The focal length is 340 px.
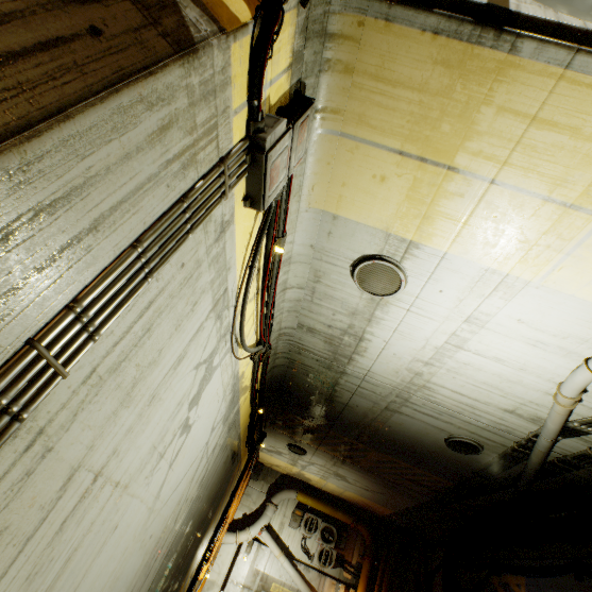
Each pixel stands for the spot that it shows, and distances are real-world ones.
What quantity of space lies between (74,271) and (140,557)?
4.10m

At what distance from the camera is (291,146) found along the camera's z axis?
3.19m

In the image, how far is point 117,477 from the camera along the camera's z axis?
2597 millimetres

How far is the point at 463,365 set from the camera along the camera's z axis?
19.6ft

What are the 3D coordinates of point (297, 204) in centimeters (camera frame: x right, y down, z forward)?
(2, -122, 465)

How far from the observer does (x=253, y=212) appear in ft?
11.1

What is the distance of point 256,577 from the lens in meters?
14.0

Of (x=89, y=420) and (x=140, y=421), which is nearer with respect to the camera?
(x=89, y=420)

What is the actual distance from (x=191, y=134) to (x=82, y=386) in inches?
60.2

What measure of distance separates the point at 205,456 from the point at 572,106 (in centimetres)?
609

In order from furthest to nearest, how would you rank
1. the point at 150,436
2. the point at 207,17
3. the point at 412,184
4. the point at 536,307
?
the point at 536,307 > the point at 412,184 > the point at 150,436 > the point at 207,17

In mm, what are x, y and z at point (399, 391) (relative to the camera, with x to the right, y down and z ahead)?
(2267, 2116, 7383)

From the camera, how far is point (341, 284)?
5.68m

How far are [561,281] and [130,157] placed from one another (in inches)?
191

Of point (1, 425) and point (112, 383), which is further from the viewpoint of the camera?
point (112, 383)

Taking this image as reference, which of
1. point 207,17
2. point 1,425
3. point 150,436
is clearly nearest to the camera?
point 1,425

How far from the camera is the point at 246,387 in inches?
251

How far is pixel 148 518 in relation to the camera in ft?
12.0

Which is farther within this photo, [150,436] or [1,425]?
[150,436]

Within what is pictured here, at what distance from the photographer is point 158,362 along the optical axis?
2.59m

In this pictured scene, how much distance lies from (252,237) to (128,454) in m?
2.29

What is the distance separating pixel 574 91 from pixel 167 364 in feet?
13.6

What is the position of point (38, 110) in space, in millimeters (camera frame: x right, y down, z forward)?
(-884, -636, 1199)
